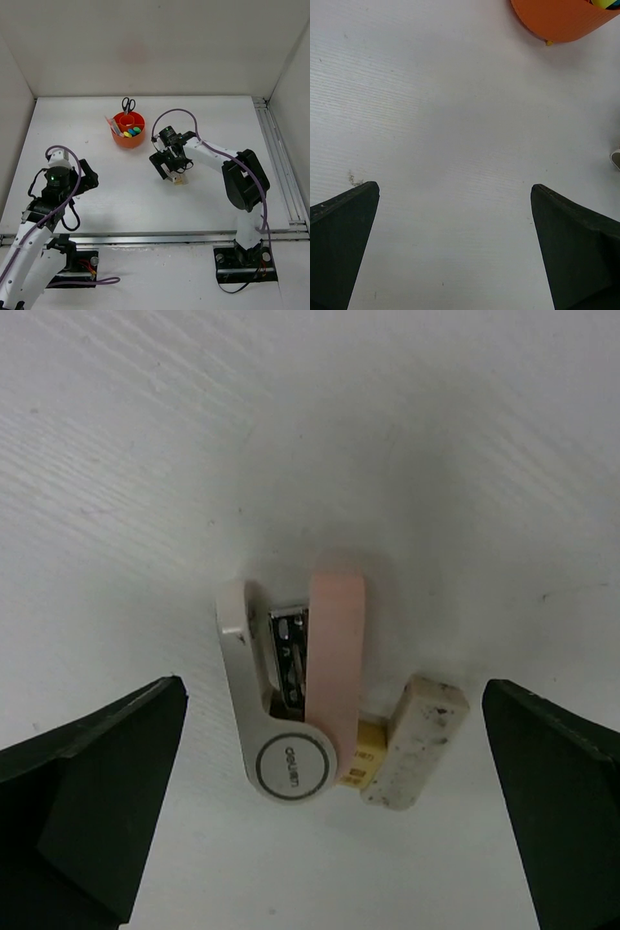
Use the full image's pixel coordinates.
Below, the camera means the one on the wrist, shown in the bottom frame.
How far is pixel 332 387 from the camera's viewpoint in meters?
0.129

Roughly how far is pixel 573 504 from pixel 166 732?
5.11 inches

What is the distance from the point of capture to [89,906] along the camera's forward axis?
0.096 metres

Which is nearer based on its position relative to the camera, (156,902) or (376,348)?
(376,348)

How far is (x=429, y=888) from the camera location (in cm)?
23.2

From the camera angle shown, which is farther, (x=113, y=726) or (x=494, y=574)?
(x=494, y=574)

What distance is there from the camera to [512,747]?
0.403 ft

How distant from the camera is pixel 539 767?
0.106 metres

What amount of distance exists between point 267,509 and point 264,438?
0.019m

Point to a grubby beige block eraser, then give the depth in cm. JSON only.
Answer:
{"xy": [421, 736], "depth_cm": 17.3}

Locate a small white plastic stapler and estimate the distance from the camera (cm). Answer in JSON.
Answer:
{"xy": [243, 678], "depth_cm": 14.0}

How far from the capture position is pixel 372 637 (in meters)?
0.165

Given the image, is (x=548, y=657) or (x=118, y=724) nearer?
(x=118, y=724)

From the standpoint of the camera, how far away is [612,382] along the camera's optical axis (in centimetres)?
12.5

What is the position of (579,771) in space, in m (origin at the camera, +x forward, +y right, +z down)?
(0.089, 0.048, 0.027)

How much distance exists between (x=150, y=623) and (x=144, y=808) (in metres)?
0.062

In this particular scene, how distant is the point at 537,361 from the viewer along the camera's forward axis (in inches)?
4.86

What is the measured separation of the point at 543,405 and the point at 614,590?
0.208 ft

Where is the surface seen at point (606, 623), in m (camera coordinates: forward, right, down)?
(0.160, 0.096, 0.001)
